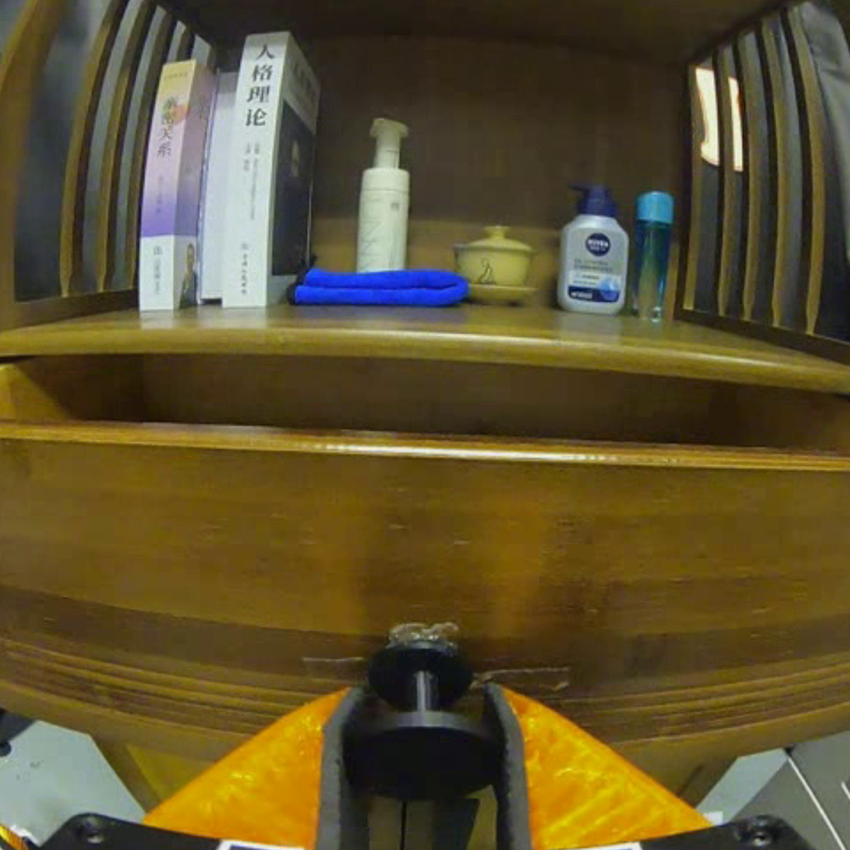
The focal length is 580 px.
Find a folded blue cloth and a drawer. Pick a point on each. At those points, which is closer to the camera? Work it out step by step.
Folded blue cloth: pixel (379, 287), depth ≈ 42.1 cm
Drawer: pixel (426, 569), depth ≈ 13.4 cm
Comparison: 13.4 < 42.1
Answer: drawer
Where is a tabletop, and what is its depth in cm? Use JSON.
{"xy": [442, 336], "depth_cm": 25.8}
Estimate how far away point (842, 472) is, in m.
0.126
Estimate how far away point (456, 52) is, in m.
0.471
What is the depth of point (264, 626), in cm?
14.0
